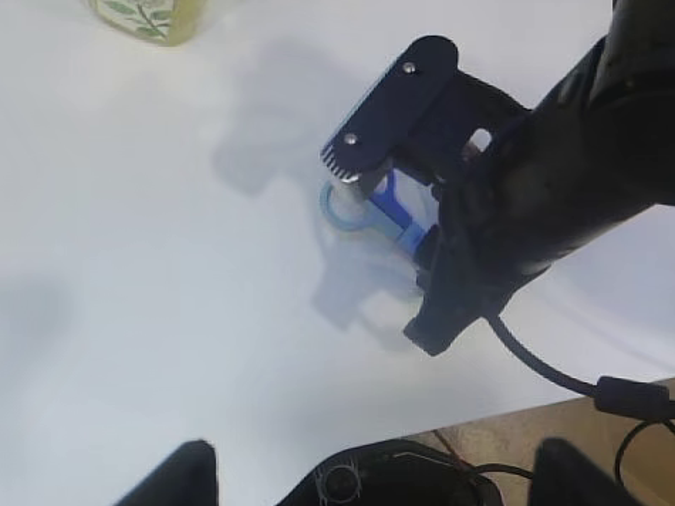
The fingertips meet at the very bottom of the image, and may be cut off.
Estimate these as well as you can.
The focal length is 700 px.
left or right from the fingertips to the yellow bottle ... Left.
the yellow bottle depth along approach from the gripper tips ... 12 inches.
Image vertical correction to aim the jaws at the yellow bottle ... Up.
